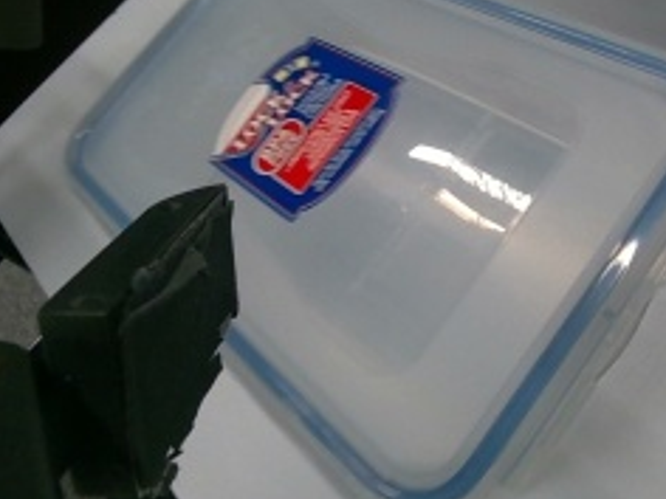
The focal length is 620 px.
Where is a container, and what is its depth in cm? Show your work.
Pixel: (458, 150)
Edges: (235, 374), (547, 21)
Span in pixels = √((547 − 235)² + (374 − 21)²) = 471 px
Real span ≈ 12.3 cm
Depth = focal length × real span ÷ span in pixels = 620 × 12.3 ÷ 471 = 16.2 cm
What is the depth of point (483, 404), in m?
0.129
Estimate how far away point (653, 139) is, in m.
0.140
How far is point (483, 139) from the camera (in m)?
0.156
